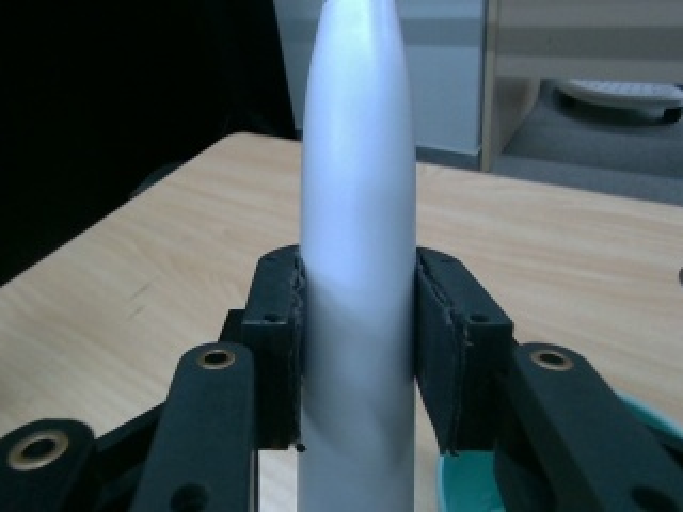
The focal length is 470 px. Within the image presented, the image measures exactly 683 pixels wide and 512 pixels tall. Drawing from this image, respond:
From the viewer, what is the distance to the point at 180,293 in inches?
15.59

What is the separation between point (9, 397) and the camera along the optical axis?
13.09 inches

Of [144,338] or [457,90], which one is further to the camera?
[457,90]

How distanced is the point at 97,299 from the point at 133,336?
71mm

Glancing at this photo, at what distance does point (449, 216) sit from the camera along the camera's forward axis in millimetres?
424

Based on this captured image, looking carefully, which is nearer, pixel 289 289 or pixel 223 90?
pixel 289 289

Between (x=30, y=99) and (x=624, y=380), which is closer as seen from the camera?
(x=624, y=380)

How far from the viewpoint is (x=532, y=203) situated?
0.421m

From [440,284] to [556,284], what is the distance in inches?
11.53

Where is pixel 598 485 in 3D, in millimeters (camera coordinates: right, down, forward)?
(26, 23, 49)

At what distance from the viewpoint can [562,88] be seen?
5.645ft

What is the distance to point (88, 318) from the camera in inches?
15.26

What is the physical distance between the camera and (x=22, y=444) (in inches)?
2.13

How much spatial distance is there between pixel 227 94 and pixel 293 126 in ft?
0.884

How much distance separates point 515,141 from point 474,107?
31.7 cm

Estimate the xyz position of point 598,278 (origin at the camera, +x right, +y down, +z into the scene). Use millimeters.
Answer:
(185, 16, 344)

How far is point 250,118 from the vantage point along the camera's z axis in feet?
4.895

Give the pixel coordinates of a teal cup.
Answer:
(470, 483)
